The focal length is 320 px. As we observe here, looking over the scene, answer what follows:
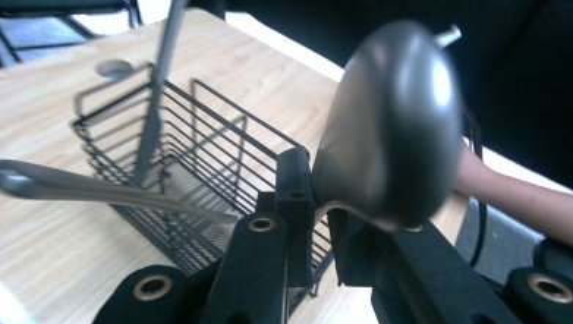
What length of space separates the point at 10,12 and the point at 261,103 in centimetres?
86.7

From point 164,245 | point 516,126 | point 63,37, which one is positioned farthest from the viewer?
point 63,37

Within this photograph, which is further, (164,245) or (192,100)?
(164,245)

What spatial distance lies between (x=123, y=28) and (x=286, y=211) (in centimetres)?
182.3

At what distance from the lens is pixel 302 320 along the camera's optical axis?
0.28 meters

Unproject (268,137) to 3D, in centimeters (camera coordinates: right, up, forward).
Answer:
(-2.4, 3.4, 43.2)

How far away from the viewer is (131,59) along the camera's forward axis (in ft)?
1.59

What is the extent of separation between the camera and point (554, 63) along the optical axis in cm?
76.1

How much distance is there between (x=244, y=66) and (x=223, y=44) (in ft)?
0.24

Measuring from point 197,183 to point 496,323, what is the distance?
33.3cm

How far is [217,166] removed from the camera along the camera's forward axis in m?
0.38

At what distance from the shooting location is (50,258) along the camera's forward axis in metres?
0.28

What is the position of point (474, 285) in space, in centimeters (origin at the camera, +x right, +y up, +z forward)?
(3.3, -2.2, 5.6)

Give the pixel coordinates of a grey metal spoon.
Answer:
(390, 123)

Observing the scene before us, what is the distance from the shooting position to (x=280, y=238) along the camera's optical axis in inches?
2.74

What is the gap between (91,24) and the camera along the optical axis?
60.94 inches

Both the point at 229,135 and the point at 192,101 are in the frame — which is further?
the point at 229,135

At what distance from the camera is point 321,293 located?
0.30 meters
